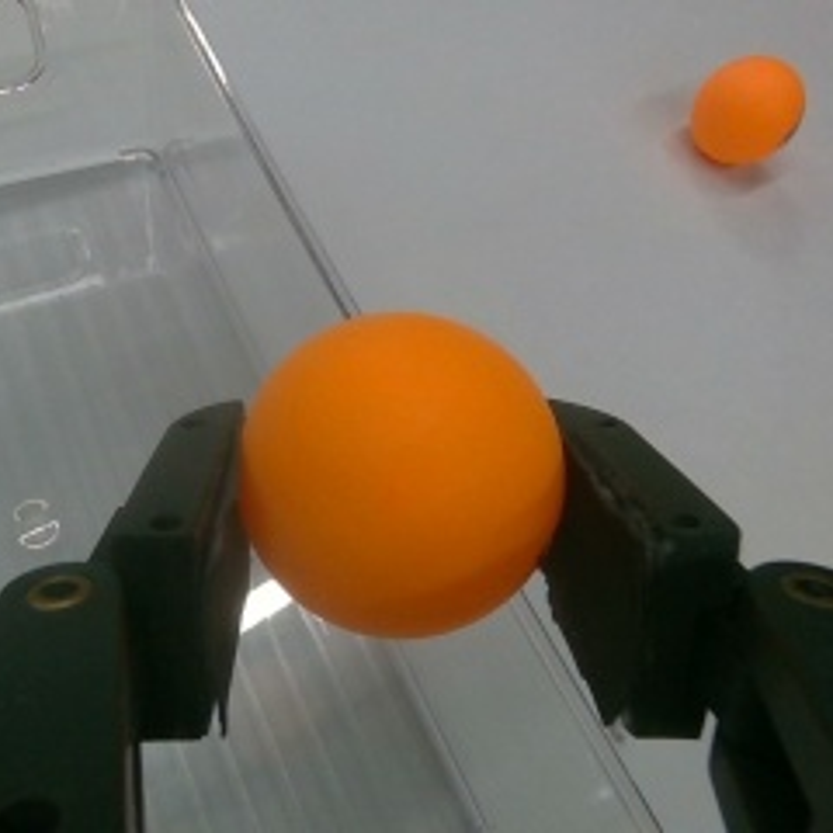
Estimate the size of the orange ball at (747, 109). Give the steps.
True span ≈ 3.8 cm
Edges: (747, 57), (747, 161)
Span in the image = 161 − 57 = 104 px
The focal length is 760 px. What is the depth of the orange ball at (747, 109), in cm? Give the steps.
Distance = focal length × true span / span in the image = 760 × 3.8 / 104 = 27.8 cm
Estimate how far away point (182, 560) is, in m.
0.072
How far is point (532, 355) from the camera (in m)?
0.252
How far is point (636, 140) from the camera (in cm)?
31.0
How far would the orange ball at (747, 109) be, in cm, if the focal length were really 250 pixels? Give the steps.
Distance = focal length × true span / span in the image = 250 × 3.8 / 104 = 9.1 cm
